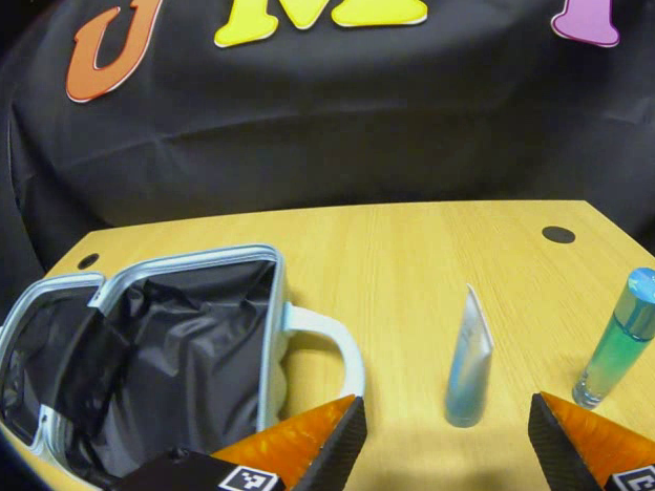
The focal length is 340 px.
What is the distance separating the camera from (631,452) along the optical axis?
50 millimetres

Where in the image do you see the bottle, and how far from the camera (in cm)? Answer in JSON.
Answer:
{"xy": [626, 338], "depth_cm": 13.4}

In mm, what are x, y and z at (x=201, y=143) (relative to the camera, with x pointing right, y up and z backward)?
(-256, 212, -583)

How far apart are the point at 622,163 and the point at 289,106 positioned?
25.73 inches

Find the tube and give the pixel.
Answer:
(468, 363)

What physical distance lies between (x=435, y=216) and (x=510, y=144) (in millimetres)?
212

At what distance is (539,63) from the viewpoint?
16.44 inches

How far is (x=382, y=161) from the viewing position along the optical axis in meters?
0.568

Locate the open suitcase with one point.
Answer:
(143, 353)

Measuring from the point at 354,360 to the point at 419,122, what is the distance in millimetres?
456

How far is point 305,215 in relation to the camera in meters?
0.586

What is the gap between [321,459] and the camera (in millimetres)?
89

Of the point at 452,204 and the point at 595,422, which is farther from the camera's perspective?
the point at 452,204

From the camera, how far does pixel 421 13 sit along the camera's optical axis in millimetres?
412

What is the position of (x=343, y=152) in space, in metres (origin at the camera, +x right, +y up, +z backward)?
(0.019, 0.181, -0.567)

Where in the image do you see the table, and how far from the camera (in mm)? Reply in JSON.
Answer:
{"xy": [416, 248], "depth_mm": 447}

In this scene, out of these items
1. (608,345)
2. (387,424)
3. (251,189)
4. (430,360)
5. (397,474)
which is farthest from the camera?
(251,189)

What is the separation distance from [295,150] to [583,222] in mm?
528

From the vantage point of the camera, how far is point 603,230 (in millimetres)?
422

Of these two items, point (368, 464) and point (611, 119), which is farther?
point (611, 119)

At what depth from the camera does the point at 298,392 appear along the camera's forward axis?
10.62 inches
